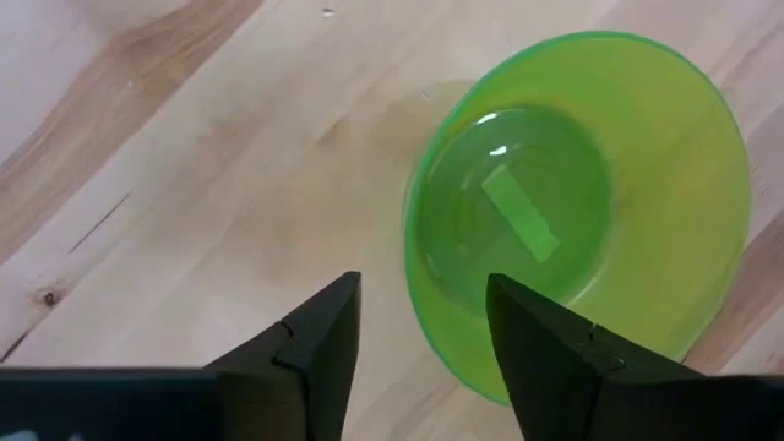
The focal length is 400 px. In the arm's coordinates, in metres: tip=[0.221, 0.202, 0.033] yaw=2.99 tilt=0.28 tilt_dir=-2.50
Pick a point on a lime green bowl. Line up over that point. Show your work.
Lime green bowl: pixel (581, 194)
Where the gripper would land: (396, 254)
Error right in the image: about 0.081 m
Error up in the image: about 0.021 m
Image right, in the arm's axes = (cos(yaw), sin(yaw)) = (cos(2.99), sin(2.99)) = (-0.989, 0.151)
Image up, in the arm's axes = (-sin(yaw), cos(yaw)) = (-0.151, -0.989)
Move = error right * image right + error up * image up = 0.081 * (-0.989, 0.151) + 0.021 * (-0.151, -0.989) = (-0.083, -0.009) m
Goal = tip + move = (0.221, 0.202) + (-0.083, -0.009) = (0.138, 0.193) m
Distance to move = sqrt((-0.083)^2 + (-0.009)^2) = 0.083 m
Lined up before moving (within 0.02 m)? 0.083 >= 0.02, so no
